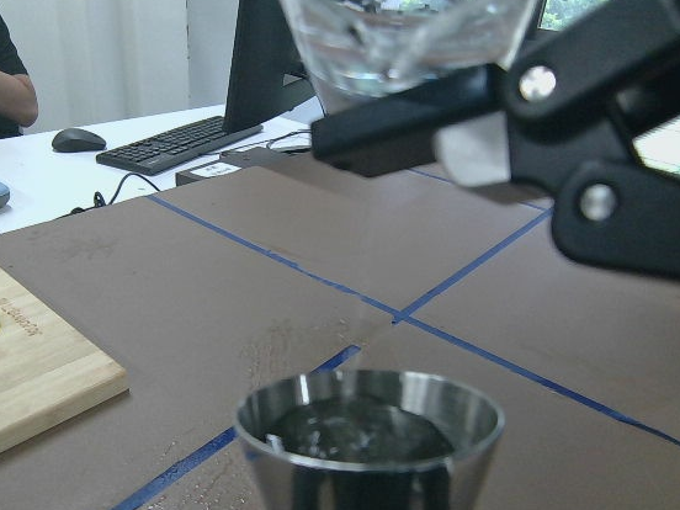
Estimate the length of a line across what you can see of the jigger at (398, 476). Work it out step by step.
Real span ≈ 4.1 cm
Edges: (254, 476), (485, 476)
Span in pixels = 485 - 254 = 231 px
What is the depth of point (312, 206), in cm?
76.9
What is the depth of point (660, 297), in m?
0.613
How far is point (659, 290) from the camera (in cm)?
63.1
